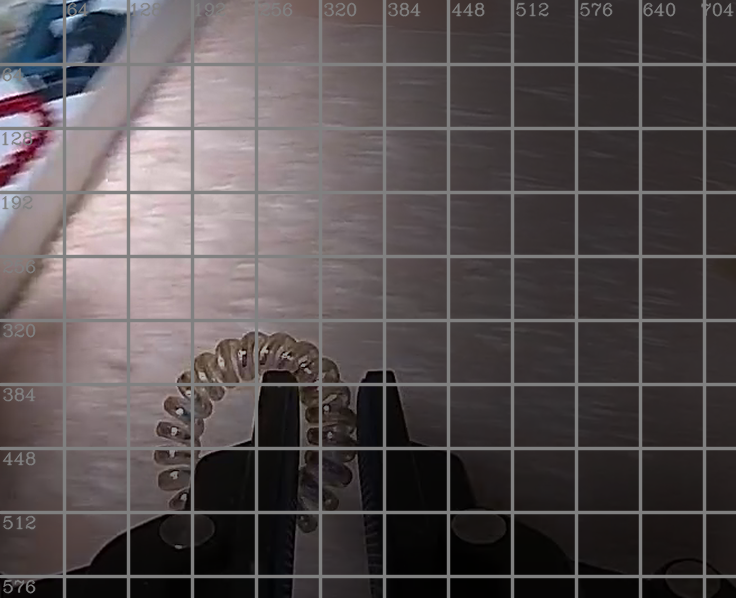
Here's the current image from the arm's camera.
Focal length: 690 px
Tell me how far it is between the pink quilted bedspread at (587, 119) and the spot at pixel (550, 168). about 0.029 meters
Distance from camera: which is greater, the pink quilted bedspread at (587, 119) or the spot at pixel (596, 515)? the pink quilted bedspread at (587, 119)
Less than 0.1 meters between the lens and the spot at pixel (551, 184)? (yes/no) no
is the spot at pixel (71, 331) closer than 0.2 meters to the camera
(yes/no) no
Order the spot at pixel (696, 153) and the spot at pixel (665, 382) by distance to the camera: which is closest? the spot at pixel (665, 382)
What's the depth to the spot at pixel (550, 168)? about 0.247 meters
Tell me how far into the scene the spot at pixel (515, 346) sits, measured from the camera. about 0.217 meters
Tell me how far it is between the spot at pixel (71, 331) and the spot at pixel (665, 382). about 0.215 meters
